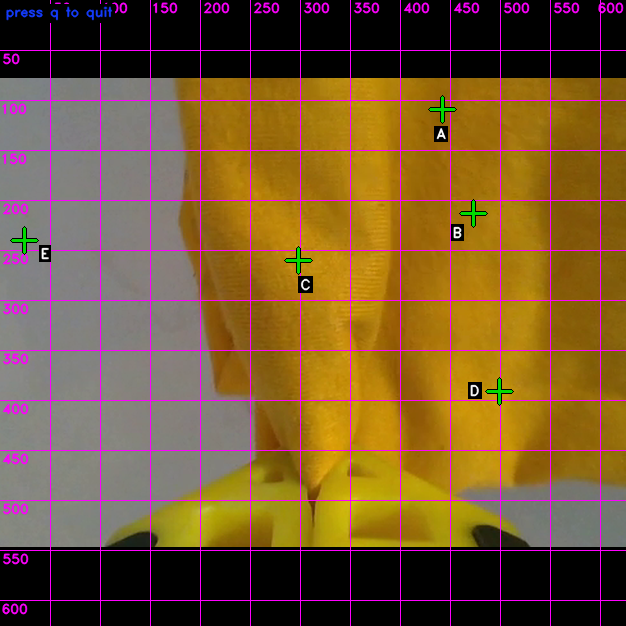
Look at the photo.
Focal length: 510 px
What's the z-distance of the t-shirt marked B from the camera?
122 millimetres.
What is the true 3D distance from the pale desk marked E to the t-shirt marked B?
190 millimetres.
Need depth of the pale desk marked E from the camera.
216 millimetres.
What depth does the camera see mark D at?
132 millimetres.
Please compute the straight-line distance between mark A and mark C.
61 millimetres.
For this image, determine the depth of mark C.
85 millimetres.
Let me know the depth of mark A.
118 millimetres.
